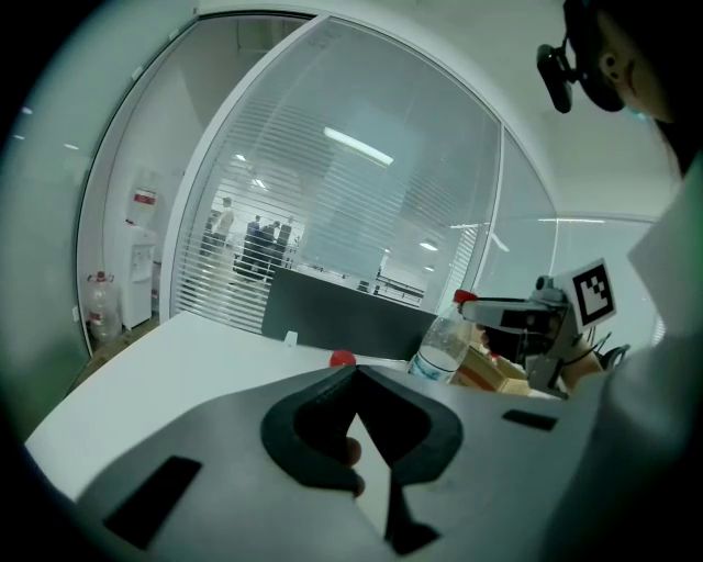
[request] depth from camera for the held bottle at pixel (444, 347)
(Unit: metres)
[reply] ~0.185 m
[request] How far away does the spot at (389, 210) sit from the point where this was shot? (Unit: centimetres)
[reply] ~60.4 cm
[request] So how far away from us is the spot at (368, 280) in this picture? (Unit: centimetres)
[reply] ~64.3 cm
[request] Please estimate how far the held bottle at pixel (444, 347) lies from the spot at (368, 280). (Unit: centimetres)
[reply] ~47.0 cm
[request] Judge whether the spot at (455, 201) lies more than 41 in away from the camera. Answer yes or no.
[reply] no
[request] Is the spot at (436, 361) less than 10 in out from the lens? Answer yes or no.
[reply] yes
